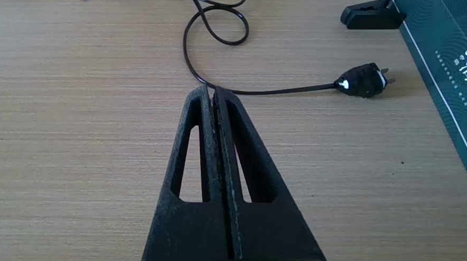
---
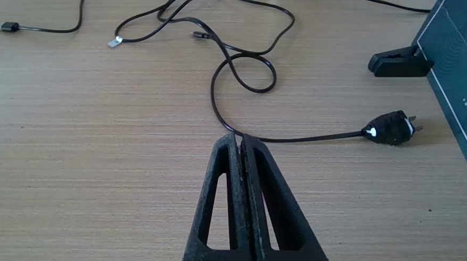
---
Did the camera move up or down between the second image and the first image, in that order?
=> Down
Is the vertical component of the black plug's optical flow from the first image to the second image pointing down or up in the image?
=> Down
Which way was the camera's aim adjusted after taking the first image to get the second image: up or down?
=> Up
